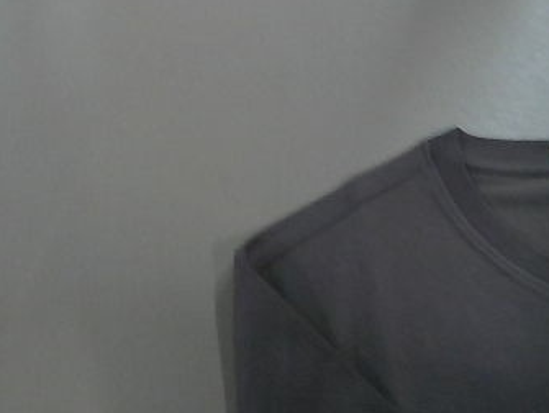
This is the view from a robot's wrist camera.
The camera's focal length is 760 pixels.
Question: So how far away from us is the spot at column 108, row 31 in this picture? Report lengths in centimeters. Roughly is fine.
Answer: Around 46 centimeters.

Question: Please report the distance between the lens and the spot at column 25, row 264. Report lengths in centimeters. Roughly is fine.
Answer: The spot at column 25, row 264 sits about 40 centimeters away.

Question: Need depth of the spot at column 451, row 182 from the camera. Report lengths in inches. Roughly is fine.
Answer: 17 inches or so.

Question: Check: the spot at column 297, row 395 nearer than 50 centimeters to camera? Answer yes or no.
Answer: Yes.

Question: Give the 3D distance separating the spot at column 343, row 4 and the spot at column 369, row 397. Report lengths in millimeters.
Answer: roughly 241 millimeters

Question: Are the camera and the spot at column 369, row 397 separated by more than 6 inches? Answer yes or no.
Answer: Yes.

